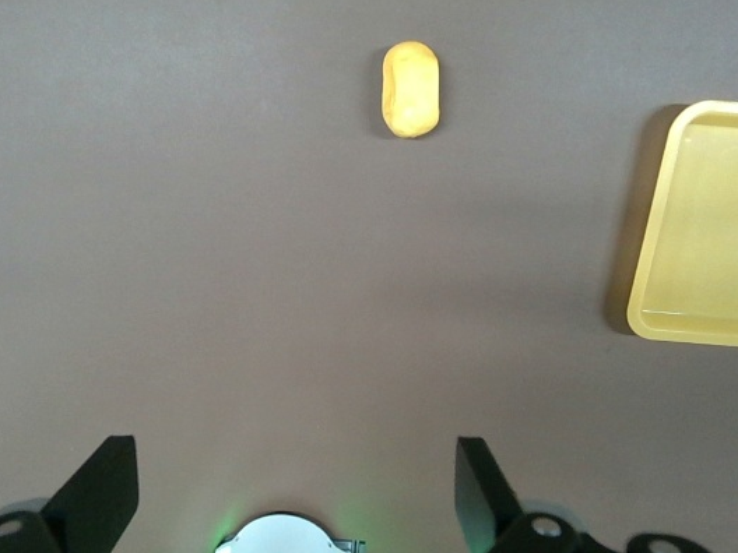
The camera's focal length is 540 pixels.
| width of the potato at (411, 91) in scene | 5.6 centimeters |
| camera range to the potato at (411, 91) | 51.8 centimeters |
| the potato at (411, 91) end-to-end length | 9.1 centimeters |
